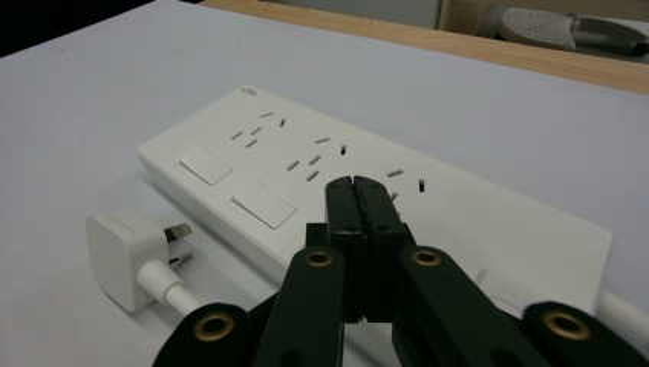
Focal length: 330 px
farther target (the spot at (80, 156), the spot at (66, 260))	The spot at (80, 156).
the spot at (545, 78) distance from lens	0.247 m.
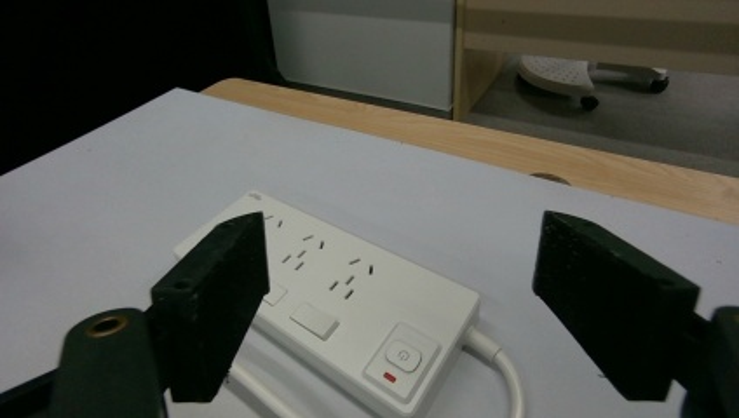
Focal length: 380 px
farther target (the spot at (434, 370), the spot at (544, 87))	The spot at (544, 87).
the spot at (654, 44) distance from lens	1.129 m.
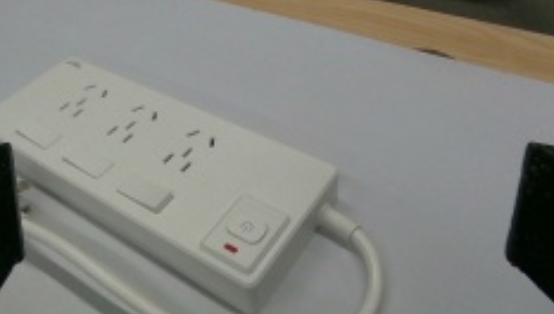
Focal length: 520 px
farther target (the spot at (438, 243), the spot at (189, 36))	The spot at (189, 36).
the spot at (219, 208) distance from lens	0.258 m.
